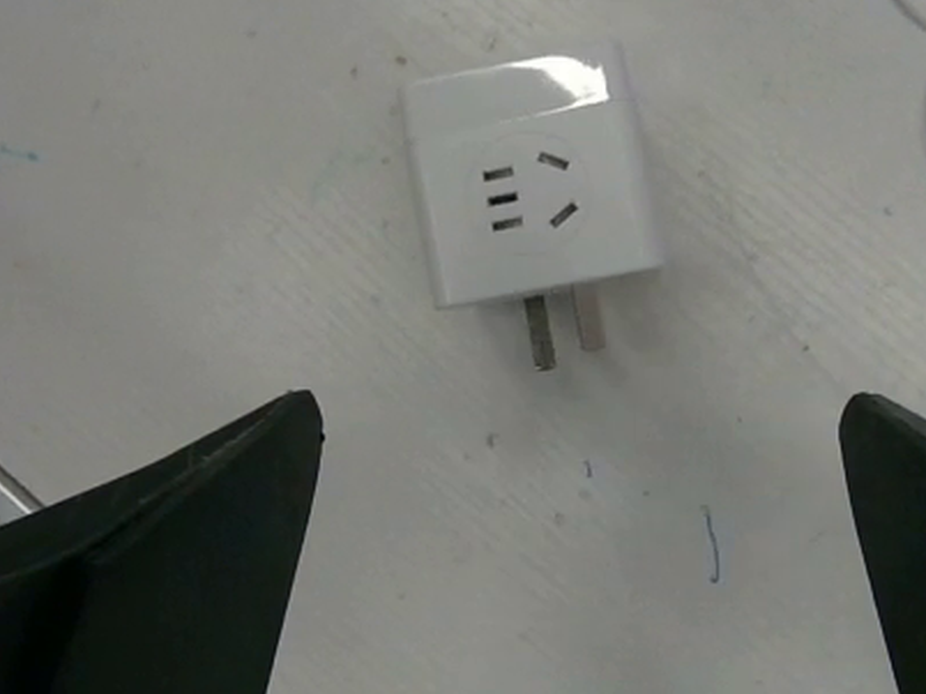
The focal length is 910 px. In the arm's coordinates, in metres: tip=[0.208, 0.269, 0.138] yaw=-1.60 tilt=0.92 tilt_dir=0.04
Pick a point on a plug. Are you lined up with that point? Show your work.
Plug: at (526, 148)
Going straight down, the gripper lands at: (618, 384)
Gap right in the picture ≈ -0.020 m
Gap up in the picture ≈ 0.059 m
Picture right, in the arm's axes = (cos(yaw), sin(yaw)) = (cos(-1.60), sin(-1.60)) = (-0.029, -1.000)
Picture up, in the arm's axes = (-sin(yaw), cos(yaw)) = (1.000, -0.029)
Move = gap right × picture right + gap up × picture up = -0.020 × (-0.029, -1.000) + 0.059 × (1.000, -0.029) = (0.060, 0.018) m
New position = tip + move = (0.208, 0.269) + (0.060, 0.018) = (0.268, 0.287) m
Distance to move = √(0.060² + 0.018²) = 0.063 m
Lined up (within 0.02 m)? 0.063 ≥ 0.02, so no
